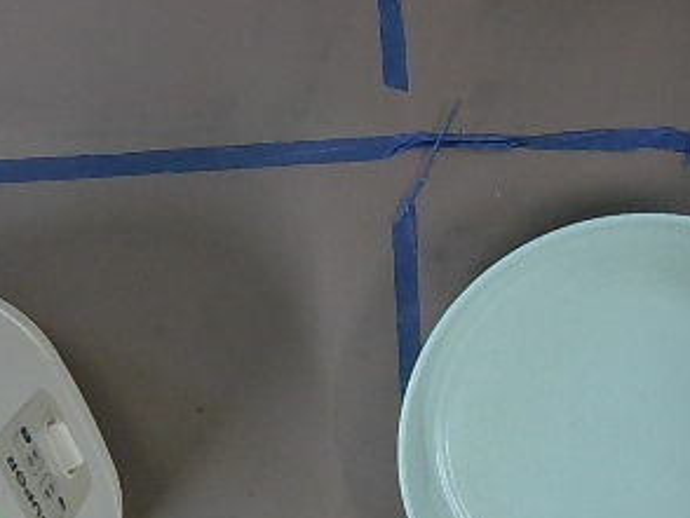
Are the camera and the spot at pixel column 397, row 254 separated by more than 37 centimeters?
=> Yes
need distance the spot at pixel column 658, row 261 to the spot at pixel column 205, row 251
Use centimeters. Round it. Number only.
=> 19
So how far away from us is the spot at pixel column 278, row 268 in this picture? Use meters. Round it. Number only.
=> 0.46
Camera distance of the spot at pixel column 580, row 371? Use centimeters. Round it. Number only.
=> 46
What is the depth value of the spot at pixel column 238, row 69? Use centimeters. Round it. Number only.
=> 45
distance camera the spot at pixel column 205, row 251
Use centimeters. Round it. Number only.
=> 46
